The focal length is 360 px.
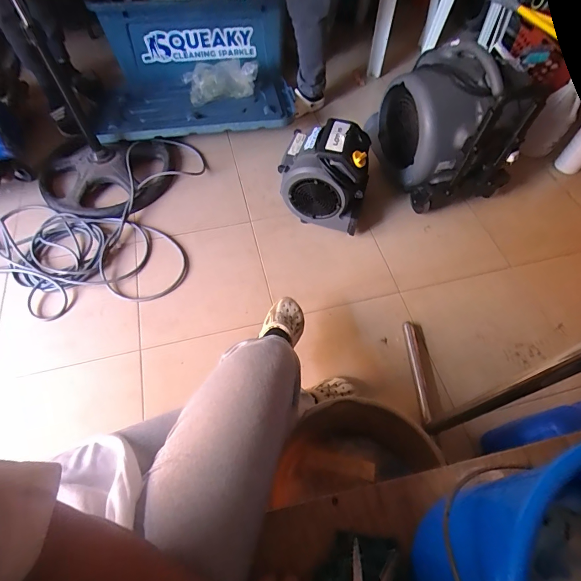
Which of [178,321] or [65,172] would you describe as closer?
[178,321]

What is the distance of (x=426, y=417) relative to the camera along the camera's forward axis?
92.6 centimetres

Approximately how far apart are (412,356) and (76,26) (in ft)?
6.630

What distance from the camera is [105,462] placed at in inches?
16.24

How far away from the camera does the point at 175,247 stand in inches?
47.77

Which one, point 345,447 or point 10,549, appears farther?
point 345,447

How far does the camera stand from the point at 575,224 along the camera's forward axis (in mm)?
1297

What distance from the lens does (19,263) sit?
3.703ft

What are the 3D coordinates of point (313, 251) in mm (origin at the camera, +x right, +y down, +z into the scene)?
(76, -131, 1191)

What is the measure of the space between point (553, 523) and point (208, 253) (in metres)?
1.051

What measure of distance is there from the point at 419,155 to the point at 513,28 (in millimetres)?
1066

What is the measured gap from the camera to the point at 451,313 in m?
1.096

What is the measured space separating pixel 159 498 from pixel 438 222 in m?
1.193

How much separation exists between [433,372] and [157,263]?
2.994ft

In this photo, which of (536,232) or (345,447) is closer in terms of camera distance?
(345,447)

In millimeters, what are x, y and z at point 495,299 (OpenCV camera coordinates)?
(646, 30, 1121)

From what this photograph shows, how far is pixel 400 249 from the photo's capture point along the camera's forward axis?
1.233 m

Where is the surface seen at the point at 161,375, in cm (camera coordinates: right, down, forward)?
(-37.0, 24.4, 102.4)

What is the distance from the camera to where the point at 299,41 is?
56.06 inches

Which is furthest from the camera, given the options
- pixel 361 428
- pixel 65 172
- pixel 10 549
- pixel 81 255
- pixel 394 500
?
pixel 65 172

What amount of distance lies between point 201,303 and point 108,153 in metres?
0.704

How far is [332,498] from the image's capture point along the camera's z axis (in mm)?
511

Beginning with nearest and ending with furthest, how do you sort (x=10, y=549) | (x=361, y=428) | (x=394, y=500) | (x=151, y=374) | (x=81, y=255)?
(x=10, y=549) < (x=394, y=500) < (x=361, y=428) < (x=151, y=374) < (x=81, y=255)
